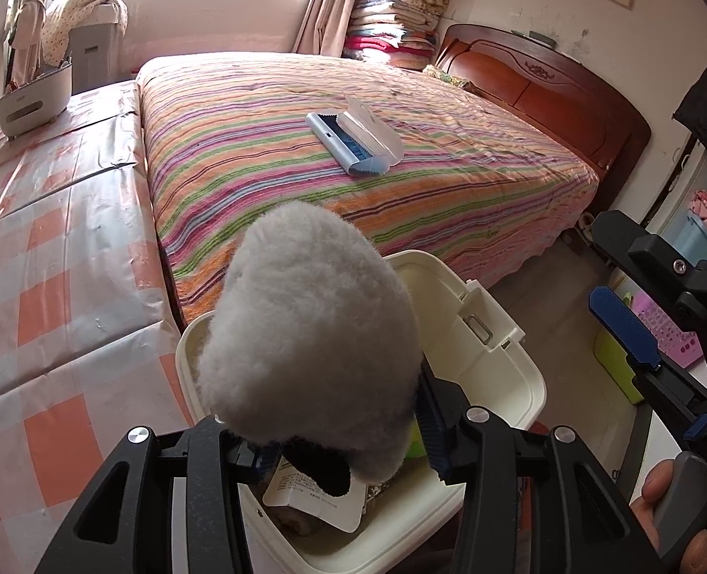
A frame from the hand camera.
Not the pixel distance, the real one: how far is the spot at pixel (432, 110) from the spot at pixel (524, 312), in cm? Between the spot at pixel (432, 110) and the spot at pixel (524, 312), the distance is 79.8 cm.
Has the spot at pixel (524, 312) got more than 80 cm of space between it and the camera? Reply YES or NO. YES
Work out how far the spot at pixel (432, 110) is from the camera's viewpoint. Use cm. The spot at pixel (432, 110) has a depth from the camera of 74.9 cm.
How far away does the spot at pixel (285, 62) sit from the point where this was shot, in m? The z-distance from the camera to the spot at pixel (285, 62) is 0.849 m.
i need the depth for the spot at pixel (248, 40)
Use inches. The spot at pixel (248, 40) is at a depth of 72.5 in.
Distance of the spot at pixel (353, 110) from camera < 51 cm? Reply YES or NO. YES
